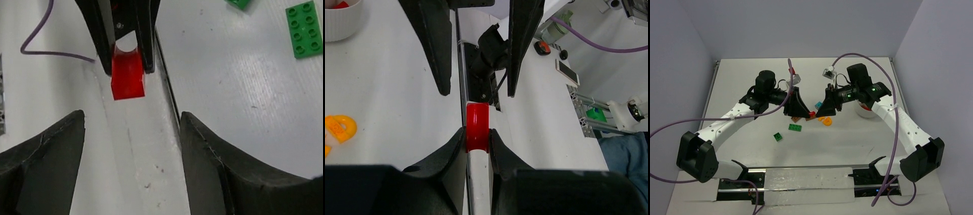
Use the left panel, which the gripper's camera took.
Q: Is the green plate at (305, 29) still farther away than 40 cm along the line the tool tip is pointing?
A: No.
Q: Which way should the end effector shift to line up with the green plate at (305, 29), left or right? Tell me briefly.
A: To bring the tool in line with the green plate at (305, 29), nudge it right.
